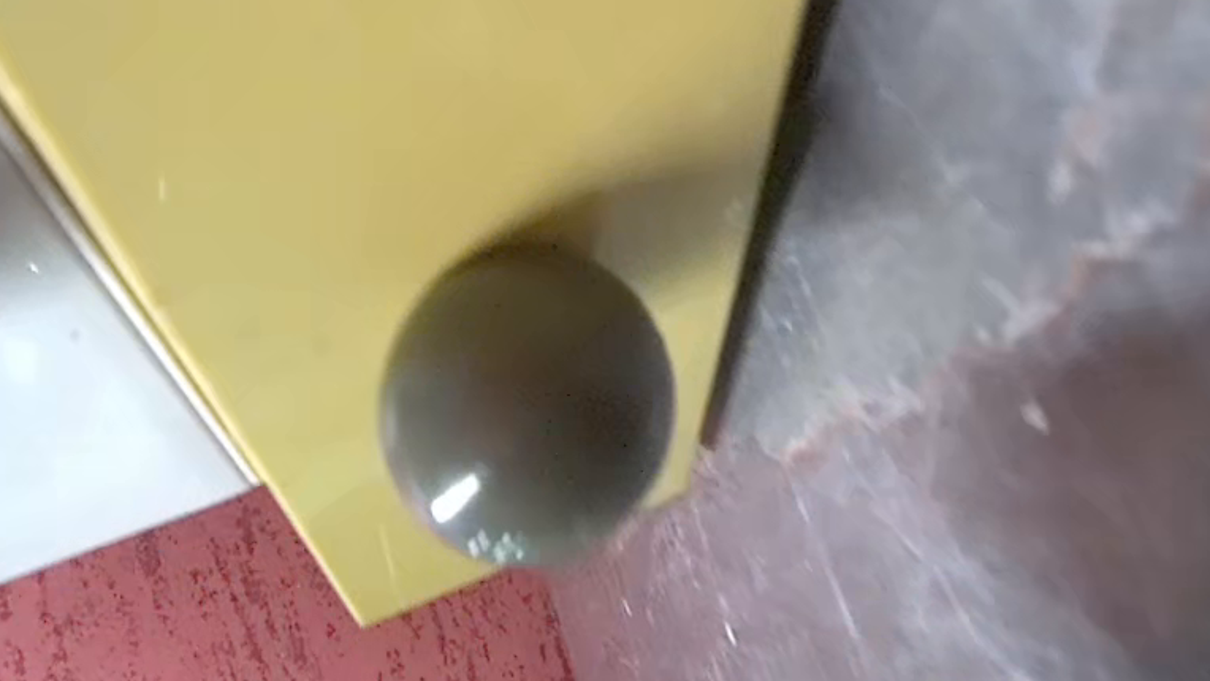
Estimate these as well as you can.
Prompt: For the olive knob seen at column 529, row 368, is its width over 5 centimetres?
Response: no

